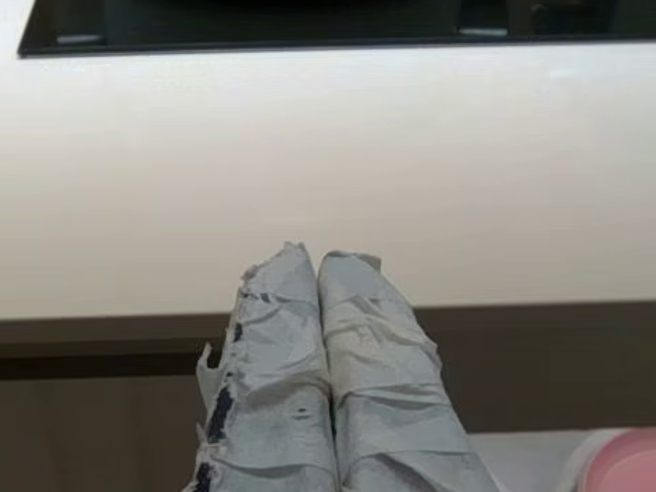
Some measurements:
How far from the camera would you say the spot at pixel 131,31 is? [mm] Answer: 659 millimeters
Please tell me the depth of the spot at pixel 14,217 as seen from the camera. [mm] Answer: 470 millimeters
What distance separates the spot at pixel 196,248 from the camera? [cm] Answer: 45.4 centimeters
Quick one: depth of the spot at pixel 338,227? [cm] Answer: 47.5 centimeters
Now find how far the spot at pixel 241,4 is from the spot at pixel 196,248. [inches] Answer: 12.1 inches
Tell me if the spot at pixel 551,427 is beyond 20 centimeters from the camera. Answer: yes
